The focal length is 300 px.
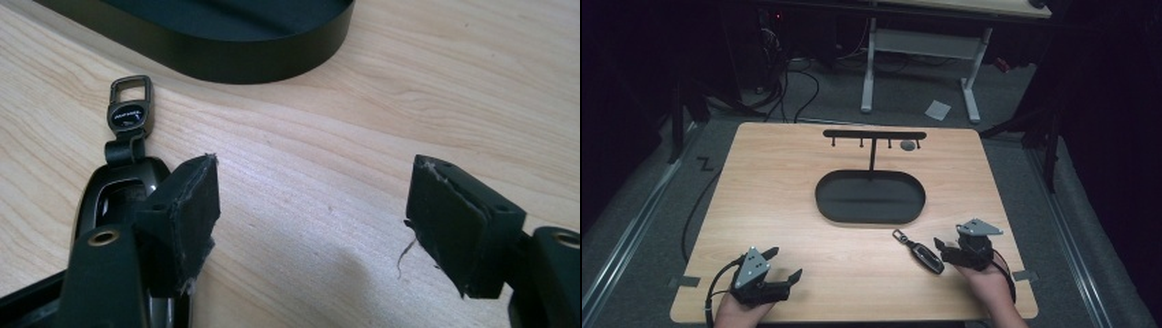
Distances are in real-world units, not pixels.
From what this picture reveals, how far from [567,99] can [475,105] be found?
2.63 inches

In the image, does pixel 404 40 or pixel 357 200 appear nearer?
pixel 357 200

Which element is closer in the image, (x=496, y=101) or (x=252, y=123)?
(x=252, y=123)

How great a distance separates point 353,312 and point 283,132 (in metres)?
0.09

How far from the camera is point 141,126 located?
0.478 feet

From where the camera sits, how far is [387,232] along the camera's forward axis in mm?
136

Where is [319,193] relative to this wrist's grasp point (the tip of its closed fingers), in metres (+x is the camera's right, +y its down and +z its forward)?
(0.006, 0.008, 0.031)

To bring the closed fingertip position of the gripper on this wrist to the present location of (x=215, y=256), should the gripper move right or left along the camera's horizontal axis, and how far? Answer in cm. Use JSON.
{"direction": "left", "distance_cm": 4.0}

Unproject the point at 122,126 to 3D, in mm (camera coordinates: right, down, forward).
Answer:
(-82, -18, 145)

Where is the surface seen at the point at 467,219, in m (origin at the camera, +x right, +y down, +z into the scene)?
(0.042, 0.013, 0.071)

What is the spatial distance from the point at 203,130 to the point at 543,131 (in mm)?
198

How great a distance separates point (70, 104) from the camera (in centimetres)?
16.1

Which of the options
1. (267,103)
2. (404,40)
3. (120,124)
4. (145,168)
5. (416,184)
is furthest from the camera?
(404,40)

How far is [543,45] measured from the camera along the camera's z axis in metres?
0.22

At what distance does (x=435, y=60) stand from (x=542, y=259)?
0.580 feet

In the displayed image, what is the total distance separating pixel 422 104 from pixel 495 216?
0.428 feet

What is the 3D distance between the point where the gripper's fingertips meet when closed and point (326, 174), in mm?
38

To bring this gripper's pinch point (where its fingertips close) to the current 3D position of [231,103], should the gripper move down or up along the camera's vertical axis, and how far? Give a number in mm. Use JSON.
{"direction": "up", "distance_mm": 41}

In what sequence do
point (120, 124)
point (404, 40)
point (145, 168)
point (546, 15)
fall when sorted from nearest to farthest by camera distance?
point (145, 168) < point (120, 124) < point (404, 40) < point (546, 15)

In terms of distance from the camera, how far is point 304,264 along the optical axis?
126mm

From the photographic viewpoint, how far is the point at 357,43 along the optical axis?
0.21m

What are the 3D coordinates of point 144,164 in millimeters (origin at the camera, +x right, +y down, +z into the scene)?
(-62, 0, 127)

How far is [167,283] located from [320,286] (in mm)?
70

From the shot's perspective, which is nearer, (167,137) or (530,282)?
(530,282)

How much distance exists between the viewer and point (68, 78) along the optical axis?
0.17 meters

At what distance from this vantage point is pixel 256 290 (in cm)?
11.9

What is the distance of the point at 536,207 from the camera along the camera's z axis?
0.489ft
